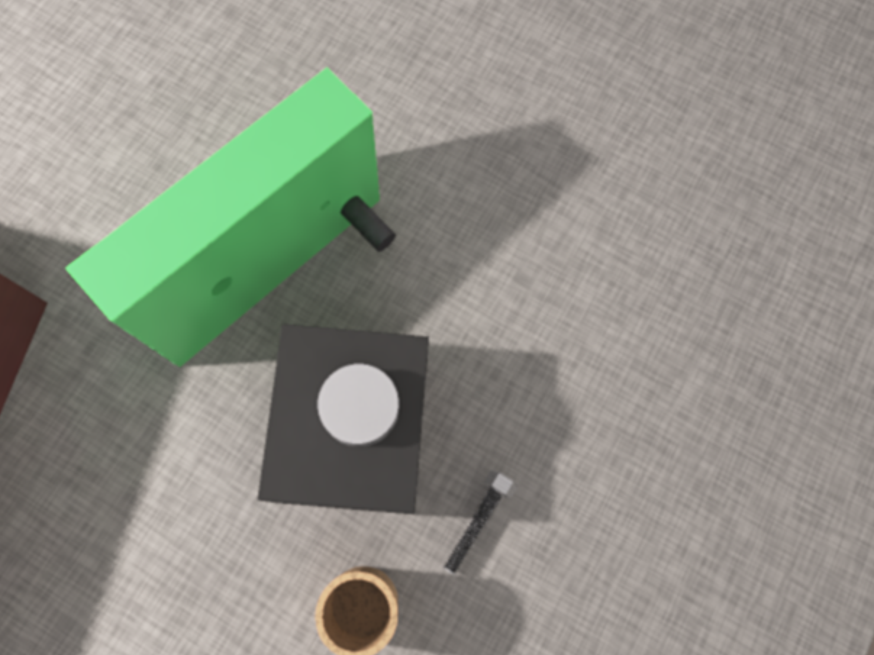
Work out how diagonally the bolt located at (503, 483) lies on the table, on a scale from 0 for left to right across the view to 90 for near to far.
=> 58°
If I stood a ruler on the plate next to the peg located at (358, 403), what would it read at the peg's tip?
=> 12 mm
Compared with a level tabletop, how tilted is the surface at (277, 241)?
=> 90°
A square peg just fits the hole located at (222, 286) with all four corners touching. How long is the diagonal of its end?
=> 11 mm
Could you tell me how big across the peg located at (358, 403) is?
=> 31 mm
